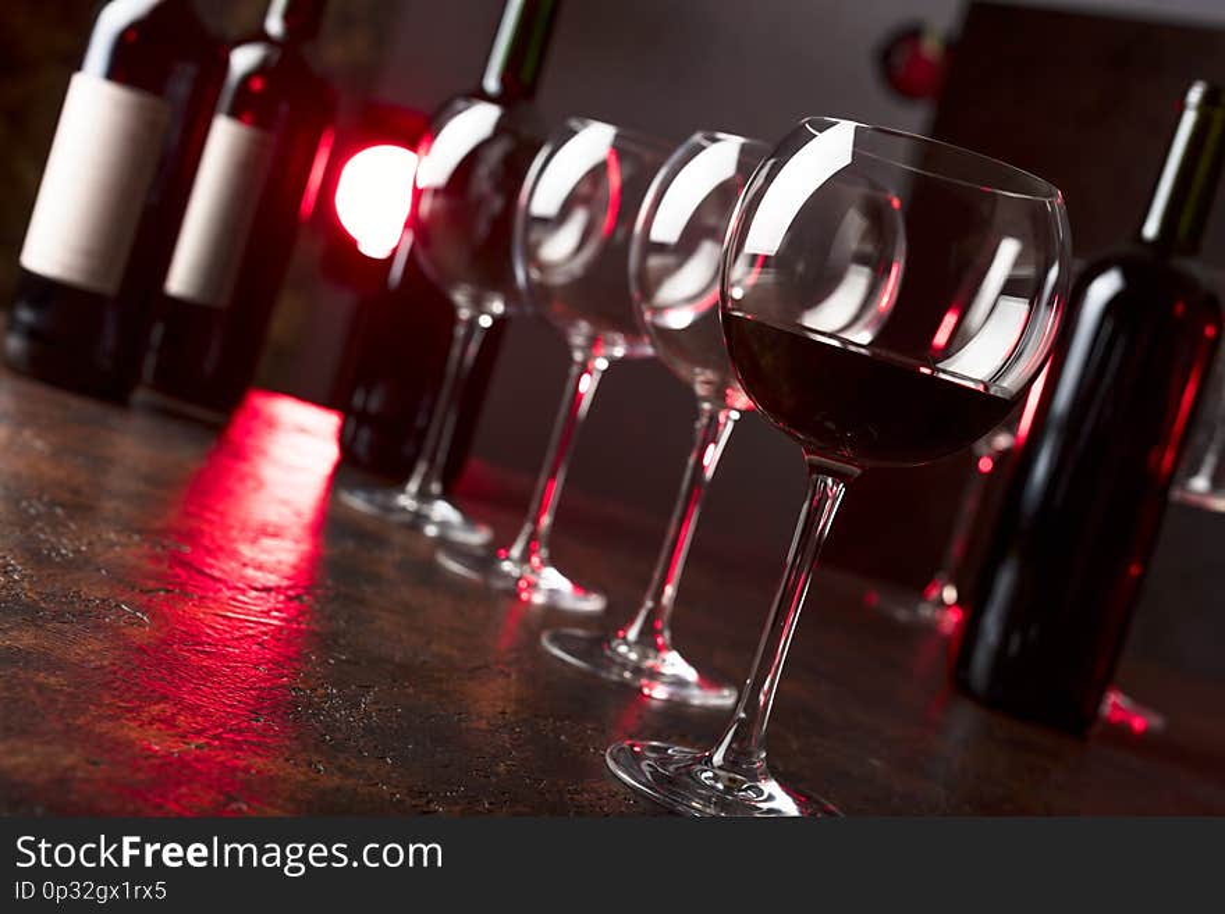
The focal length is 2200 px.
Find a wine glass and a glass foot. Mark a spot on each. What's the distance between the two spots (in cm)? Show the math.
Wine glass: pixel (863, 363), depth ≈ 63.5 cm
Glass foot: pixel (702, 782), depth ≈ 65.8 cm
Difference in the image plane ≈ 13.2 cm
Depth difference = 65.8 − 63.5 = 2.3 cm
Straight-line distance = √(difference in the image plane² + depth difference²) = √(13.2² + 2.3²) = 13.4 cm
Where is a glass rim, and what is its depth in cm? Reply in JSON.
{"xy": [1002, 166], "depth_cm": 63.7}
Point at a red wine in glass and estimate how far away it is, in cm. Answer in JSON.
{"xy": [858, 397], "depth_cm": 63.7}
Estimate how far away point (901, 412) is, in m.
0.64
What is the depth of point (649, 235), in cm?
80.2
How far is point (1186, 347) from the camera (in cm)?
90.6
